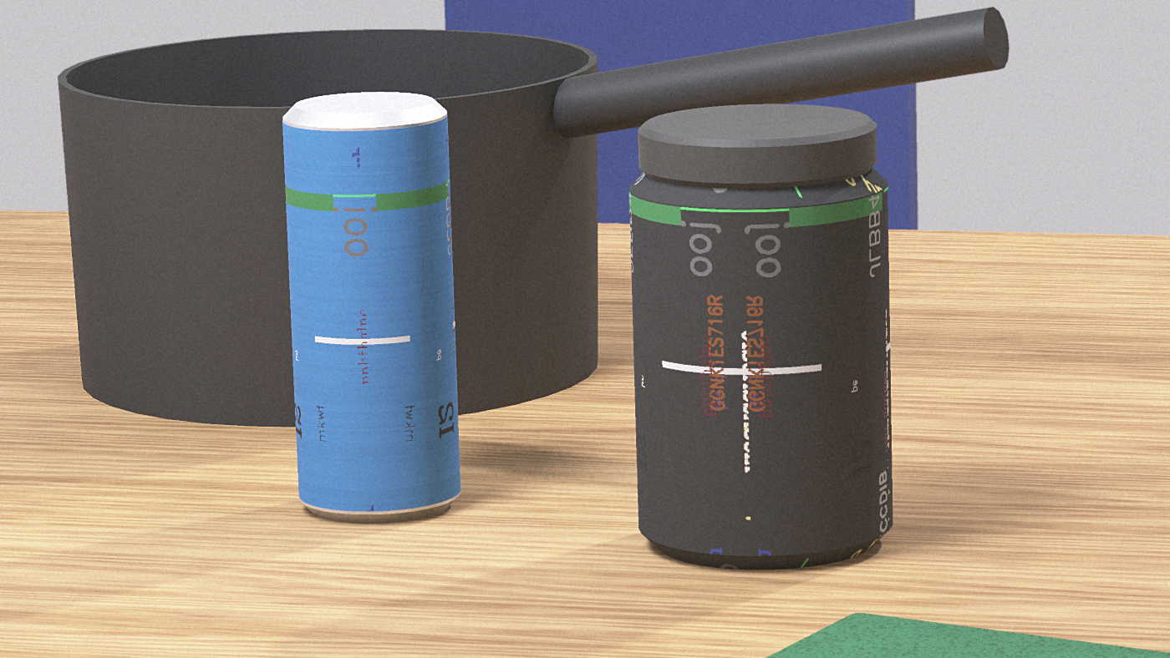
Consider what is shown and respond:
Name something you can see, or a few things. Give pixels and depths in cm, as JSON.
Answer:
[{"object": "can", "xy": [372, 306], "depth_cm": 140.8}]

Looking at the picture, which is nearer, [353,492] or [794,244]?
[794,244]

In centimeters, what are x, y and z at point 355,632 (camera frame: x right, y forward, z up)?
(-6.7, 129.8, -8.9)

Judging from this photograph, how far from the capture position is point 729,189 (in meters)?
1.331

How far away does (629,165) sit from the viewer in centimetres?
469.1

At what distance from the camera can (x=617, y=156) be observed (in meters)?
4.693

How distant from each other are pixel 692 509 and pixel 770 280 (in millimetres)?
77

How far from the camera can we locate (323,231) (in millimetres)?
1406

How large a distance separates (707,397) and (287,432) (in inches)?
10.22

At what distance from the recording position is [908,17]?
4.580m

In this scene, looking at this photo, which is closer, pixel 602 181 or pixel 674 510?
pixel 674 510

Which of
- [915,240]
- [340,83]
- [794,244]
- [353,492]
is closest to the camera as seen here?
[794,244]

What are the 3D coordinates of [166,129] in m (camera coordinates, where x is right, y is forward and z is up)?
(-0.147, 1.558, 0.071)

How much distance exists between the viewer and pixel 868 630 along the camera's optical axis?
3.908 ft

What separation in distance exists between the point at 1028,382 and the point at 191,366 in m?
0.303

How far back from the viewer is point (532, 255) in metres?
1.588

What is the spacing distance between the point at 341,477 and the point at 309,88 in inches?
13.65

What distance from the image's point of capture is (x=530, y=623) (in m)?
1.302
